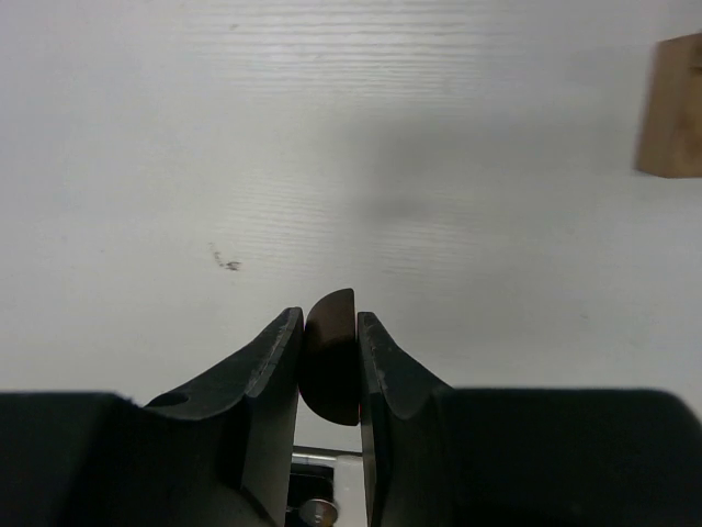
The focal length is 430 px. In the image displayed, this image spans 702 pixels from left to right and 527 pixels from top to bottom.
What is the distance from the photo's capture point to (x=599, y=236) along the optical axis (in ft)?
0.769

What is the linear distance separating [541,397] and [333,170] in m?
0.214

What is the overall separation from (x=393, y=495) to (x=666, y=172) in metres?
0.206

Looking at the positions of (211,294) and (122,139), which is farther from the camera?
(211,294)

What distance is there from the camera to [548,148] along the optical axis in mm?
221

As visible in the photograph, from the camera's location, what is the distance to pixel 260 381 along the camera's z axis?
0.278 ft

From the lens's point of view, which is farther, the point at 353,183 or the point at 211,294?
the point at 211,294

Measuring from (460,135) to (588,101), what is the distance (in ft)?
0.210

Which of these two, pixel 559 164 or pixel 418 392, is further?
pixel 559 164

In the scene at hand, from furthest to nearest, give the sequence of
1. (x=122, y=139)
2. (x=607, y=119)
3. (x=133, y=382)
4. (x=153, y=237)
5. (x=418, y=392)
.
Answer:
(x=133, y=382) → (x=153, y=237) → (x=122, y=139) → (x=607, y=119) → (x=418, y=392)

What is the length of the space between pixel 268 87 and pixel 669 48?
18.9cm

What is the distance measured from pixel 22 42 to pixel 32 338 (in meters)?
0.191

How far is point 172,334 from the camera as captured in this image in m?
0.285

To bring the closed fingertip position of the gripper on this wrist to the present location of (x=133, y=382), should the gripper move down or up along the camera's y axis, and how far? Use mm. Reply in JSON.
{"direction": "down", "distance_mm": 63}

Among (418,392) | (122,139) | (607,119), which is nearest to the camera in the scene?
(418,392)

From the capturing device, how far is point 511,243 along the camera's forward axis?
0.240 meters

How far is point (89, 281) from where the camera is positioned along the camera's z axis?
277 mm

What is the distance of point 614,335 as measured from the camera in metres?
0.254

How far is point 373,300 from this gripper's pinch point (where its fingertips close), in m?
0.115

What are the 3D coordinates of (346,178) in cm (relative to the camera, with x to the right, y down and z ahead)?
(0.0, -5.1, 23.7)

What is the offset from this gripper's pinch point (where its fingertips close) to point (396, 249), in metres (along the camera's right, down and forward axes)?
(0.034, -0.029, 0.099)

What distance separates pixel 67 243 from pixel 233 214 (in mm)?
113

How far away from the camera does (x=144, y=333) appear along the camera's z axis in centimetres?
28.8

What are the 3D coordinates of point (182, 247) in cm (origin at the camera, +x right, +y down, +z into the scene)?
(-10.0, -1.4, 26.2)

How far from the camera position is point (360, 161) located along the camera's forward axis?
23.3cm

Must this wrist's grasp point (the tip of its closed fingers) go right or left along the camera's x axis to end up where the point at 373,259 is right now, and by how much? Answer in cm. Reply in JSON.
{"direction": "right", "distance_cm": 2.1}

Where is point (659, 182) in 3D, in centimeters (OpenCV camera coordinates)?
(16.3, -4.6, 22.1)
